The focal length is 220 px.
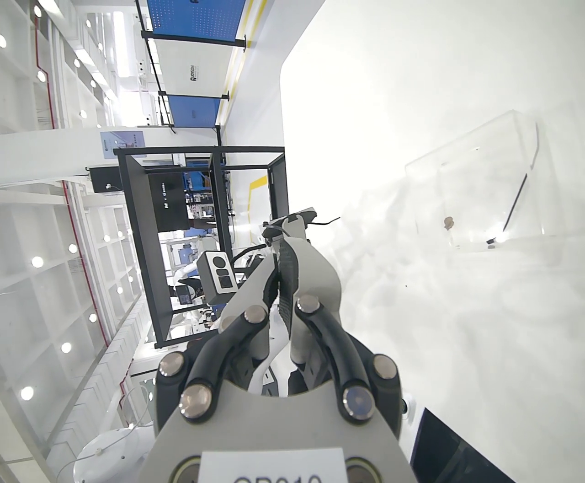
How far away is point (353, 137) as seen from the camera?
33.9 cm

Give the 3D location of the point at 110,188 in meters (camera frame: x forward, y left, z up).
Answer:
(3.206, 2.684, 0.818)

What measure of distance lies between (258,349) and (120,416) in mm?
6054

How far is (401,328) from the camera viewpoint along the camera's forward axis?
0.307 meters

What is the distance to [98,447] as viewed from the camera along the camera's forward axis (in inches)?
14.63

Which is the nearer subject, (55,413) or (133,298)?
(55,413)

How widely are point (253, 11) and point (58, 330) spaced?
514.3 cm

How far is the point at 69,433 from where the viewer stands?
106.73 inches

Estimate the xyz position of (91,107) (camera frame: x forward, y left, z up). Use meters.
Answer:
(3.978, 3.859, 2.660)

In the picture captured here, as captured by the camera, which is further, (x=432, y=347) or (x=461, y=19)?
(x=432, y=347)

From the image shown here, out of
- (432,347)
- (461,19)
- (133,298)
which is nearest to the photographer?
(461,19)

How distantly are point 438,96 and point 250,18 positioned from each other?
300.4 centimetres

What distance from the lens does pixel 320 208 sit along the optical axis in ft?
1.536

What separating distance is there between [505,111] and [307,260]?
0.216 meters

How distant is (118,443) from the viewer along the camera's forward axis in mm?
384

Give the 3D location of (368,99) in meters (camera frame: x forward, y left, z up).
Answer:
(0.298, -0.113, 0.201)

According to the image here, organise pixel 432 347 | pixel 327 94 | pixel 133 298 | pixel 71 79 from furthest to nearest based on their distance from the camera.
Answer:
pixel 133 298, pixel 71 79, pixel 327 94, pixel 432 347

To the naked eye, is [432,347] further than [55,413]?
No

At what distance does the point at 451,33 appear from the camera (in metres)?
0.184

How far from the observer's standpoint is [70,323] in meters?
3.512

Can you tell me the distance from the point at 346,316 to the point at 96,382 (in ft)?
16.310

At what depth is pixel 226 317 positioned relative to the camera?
0.086 m

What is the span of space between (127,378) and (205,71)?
563.5 cm
